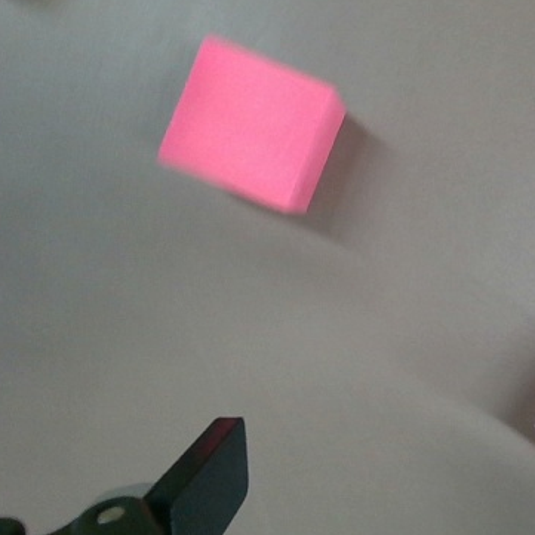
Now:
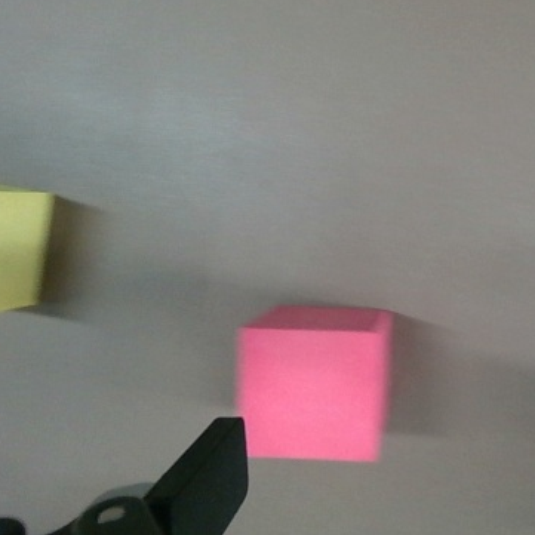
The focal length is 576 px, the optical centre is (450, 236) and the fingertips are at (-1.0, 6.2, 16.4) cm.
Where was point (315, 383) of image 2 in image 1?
[254, 114]
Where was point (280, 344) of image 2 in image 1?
[235, 68]
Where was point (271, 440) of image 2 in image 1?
[192, 151]
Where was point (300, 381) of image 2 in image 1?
[240, 107]
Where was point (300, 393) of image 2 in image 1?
[236, 118]
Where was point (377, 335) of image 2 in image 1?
[329, 90]
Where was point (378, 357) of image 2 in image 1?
[323, 112]
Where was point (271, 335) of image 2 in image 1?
[230, 57]
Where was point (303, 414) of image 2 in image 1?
[232, 138]
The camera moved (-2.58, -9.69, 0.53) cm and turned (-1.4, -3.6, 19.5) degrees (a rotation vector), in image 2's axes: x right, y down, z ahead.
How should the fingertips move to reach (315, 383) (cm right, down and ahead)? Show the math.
Same point in image 1: (254, 114)
Lens distortion: small
With the camera's turn undone = (254, 114) rotated by (1.4, 3.6, -19.5) degrees = (261, 168)
Shift in y = 168 - 383 = -215 px
Pixels from centre = 168 - 236 = -68 px
Depth = (focal length · move down - pixels from centre · move ahead) / shift = (576 · (-9.69) - (-68) · 0.53) / (-215) = (-5581.44 - (-36.04)) / (-215) = -5545.4 / (-215) = 25.8 cm
Right of the camera = (x - centre x) · depth / focal length = (315 - 450) · 25.8 / 576 = -6.0 cm
Down from the camera = (y - centre y) · depth / focal length = (383 - 236) · 25.8 / 576 = 6.6 cm
Offset = (right, down, depth) - fingertips = (-6.0, 6.6, 25.8) - (-1.0, 6.2, 16.4) = (-5.0, 0.4, 9.4) cm
Between the fingers? no
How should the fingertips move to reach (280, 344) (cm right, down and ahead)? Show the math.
Same point in image 1: (235, 68)
Lens distortion: small
With the camera's turn undone = (235, 68) rotated by (1.4, 3.6, -19.5) degrees = (229, 131)
Shift in y = 131 - 344 = -213 px
Pixels from centre = 131 - 236 = -105 px
Depth = (focal length · move down - pixels from centre · move ahead) / shift = (576 · (-9.69) - (-105) · 0.53) / (-213) = (-5581.44 - (-55.65)) / (-213) = -5525.79 / (-213) = 25.9 cm
Right of the camera = (x - centre x) · depth / focal length = (280 - 450) · 25.9 / 576 = -7.6 cm
Down from the camera = (y - centre y) · depth / focal length = (344 - 236) · 25.9 / 576 = 4.9 cm
Offset = (right, down, depth) - fingertips = (-7.6, 4.9, 25.9) - (-1.0, 6.2, 16.4) = (-6.6, -1.3, 9.5) cm
Between the fingers? no
